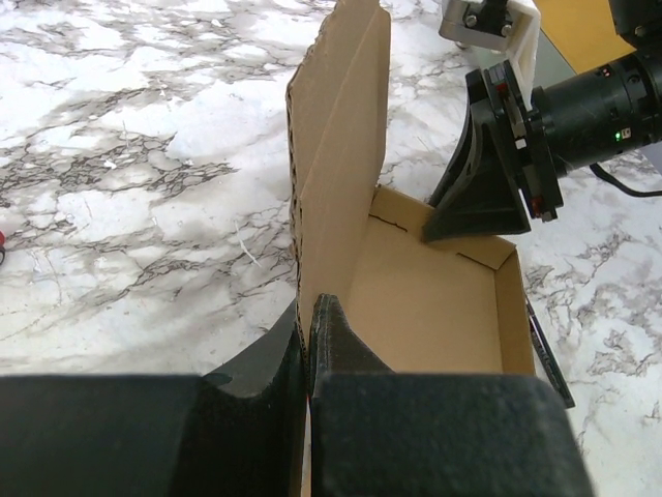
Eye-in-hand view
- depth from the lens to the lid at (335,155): 154 millimetres
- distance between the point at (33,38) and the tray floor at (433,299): 382 millimetres
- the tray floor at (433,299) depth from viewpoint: 303 millimetres
